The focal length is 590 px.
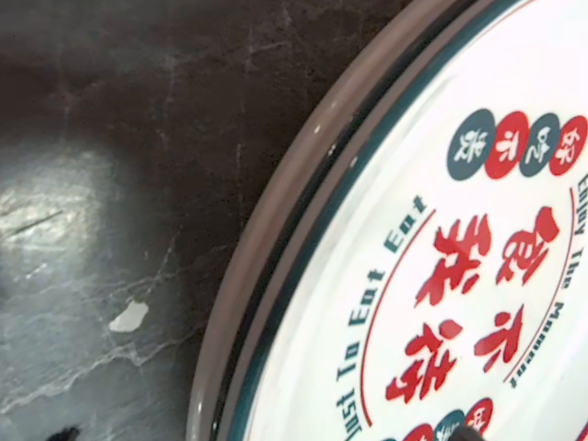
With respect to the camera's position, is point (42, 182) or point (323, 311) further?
point (323, 311)

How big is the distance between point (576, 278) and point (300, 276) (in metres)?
0.152

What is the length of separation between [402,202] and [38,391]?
90 millimetres

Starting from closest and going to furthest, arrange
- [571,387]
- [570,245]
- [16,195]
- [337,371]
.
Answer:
[16,195], [337,371], [570,245], [571,387]

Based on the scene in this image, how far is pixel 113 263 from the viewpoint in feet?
0.418

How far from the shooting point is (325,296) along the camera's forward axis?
5.26 inches

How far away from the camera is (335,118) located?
112 millimetres

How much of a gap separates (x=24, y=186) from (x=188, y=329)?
2.20 inches

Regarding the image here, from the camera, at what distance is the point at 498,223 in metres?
0.178

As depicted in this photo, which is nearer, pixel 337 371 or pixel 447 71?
pixel 447 71

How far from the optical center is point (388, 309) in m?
0.161

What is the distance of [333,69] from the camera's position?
141 mm

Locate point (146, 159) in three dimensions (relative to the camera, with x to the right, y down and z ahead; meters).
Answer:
(-0.031, -0.012, 0.121)

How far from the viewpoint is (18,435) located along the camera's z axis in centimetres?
13.2

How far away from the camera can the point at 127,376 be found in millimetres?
143

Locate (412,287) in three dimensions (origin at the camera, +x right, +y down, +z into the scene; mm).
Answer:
(31, 15, 164)

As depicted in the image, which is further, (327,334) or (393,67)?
(327,334)

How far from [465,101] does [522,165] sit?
0.039 meters

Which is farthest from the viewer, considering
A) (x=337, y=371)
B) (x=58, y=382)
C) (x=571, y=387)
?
(x=571, y=387)

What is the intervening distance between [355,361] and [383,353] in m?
0.011

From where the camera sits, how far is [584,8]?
0.144 meters

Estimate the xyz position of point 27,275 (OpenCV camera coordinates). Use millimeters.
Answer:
(-52, 10, 117)

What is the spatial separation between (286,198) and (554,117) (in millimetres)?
97
